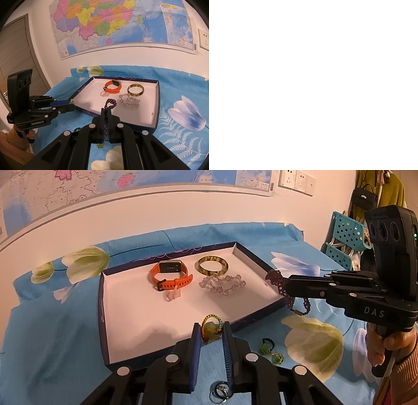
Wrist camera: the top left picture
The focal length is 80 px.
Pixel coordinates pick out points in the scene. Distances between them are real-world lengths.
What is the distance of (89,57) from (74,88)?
8.68 inches

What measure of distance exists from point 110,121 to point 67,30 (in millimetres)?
615

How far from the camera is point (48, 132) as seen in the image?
0.635 ft

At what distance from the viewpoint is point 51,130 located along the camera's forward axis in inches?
8.02

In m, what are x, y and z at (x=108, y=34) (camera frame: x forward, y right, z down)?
(0.336, 0.019, -0.244)

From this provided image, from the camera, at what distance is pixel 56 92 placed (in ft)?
1.36

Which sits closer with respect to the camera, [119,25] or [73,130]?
[73,130]

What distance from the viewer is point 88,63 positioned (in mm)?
513

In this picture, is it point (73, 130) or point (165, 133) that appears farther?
point (73, 130)

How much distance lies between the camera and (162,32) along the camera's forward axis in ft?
0.67

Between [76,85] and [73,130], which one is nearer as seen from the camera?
[73,130]

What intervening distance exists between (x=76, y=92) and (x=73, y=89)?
8.3cm

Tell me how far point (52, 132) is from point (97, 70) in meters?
0.40

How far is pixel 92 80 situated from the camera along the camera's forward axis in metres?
0.40

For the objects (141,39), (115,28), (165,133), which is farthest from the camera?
(115,28)

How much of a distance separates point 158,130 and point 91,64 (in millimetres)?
485

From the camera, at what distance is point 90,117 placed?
0.746 ft

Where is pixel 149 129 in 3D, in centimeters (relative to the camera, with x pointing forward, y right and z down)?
(12.8, 9.3, 8.9)

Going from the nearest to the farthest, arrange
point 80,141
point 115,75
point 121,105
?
point 80,141
point 121,105
point 115,75

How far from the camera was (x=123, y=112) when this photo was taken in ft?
0.70

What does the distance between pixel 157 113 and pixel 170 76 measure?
214mm

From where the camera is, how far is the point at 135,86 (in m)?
0.29

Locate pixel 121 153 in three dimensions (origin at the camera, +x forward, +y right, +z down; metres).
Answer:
(0.120, 0.035, 0.143)
